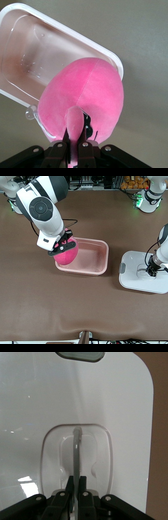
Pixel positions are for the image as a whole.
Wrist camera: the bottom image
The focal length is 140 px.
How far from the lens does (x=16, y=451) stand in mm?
150

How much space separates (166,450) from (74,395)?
0.288m

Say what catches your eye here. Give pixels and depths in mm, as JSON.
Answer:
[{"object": "thin grey handle", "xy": [76, 454], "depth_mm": 136}]

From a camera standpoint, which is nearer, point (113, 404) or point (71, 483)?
point (71, 483)

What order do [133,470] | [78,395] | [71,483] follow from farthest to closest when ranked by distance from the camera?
[133,470], [78,395], [71,483]

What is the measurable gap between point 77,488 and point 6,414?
110 millimetres

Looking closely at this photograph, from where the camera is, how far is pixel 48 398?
0.155 m

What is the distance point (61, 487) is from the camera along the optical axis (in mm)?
166

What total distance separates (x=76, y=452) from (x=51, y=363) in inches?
4.19

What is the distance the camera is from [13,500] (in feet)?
0.569

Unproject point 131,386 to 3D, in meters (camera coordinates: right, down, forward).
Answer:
(0.062, -0.065, 0.176)

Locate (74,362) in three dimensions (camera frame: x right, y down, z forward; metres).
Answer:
(-0.011, -0.085, 0.158)

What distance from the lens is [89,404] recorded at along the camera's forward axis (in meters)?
0.168

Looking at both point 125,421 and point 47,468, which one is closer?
point 47,468

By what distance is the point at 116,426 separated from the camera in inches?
7.13

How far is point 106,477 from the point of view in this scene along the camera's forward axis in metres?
0.185

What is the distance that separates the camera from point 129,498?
203mm

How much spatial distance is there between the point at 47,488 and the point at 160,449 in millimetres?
286
